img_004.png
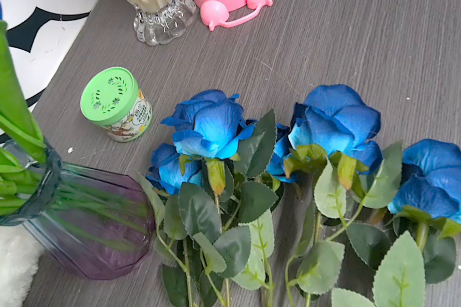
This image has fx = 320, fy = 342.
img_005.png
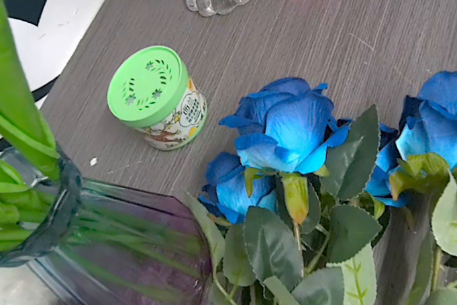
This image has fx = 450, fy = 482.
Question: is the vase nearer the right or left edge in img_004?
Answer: Left

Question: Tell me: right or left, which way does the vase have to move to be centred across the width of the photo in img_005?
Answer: Right

